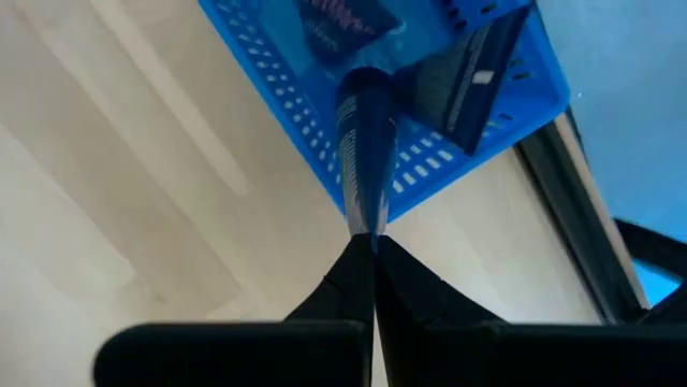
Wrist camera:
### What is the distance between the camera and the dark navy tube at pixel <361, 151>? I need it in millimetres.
About 119 mm

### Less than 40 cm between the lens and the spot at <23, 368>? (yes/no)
Yes

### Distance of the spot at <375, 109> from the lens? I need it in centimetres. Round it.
About 13 cm

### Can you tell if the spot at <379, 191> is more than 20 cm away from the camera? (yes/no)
No

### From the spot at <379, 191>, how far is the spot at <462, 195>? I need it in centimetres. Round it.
About 13 cm

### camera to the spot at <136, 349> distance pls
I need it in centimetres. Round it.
About 3 cm

